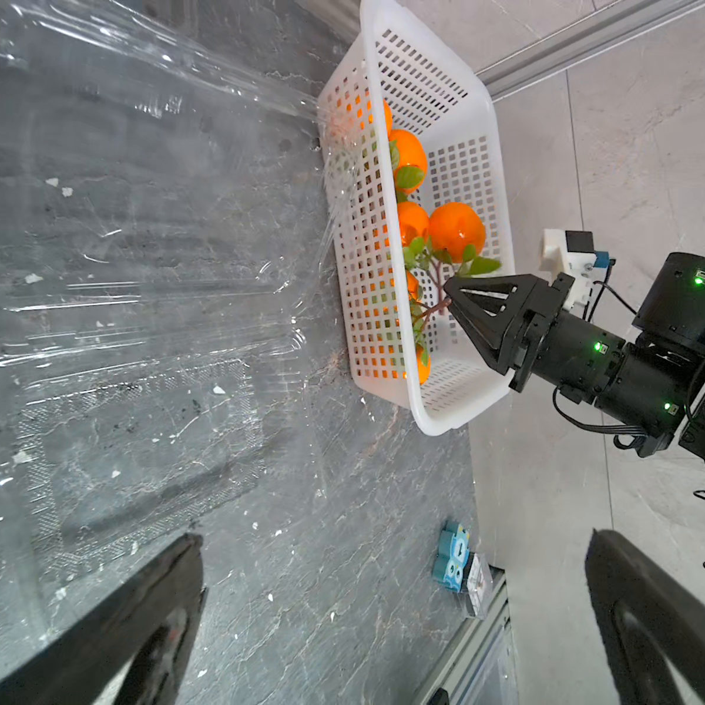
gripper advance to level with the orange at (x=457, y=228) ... 34 centimetres.
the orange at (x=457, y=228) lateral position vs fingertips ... 6 centimetres right.
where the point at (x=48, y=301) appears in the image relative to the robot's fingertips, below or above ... Above.
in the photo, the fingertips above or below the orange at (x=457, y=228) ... Below.
